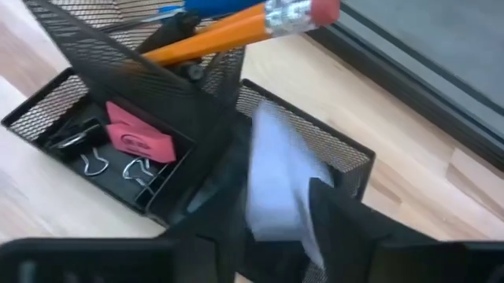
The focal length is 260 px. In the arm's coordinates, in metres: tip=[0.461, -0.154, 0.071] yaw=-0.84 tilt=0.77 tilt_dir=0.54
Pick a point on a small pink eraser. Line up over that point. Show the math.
Small pink eraser: at (147, 144)
Going straight down, the gripper lands at: (276, 187)
Error right in the image ≈ -0.070 m
Error up in the image ≈ 0.040 m
Image right, in the arm's axes = (cos(yaw), sin(yaw)) = (cos(-0.84), sin(-0.84)) = (0.667, -0.745)
Image up, in the arm's axes = (-sin(yaw), cos(yaw)) = (0.745, 0.667)
Move = error right × image right + error up × image up = -0.070 × (0.667, -0.745) + 0.040 × (0.745, 0.667) = (-0.017, 0.079) m
Goal = tip + move = (0.461, -0.154) + (-0.017, 0.079) = (0.444, -0.075) m
Distance to move = √((-0.017)² + 0.079²) = 0.081 m
Lined up to begin with (within 0.02 m)? 0.081 ≥ 0.02, so no
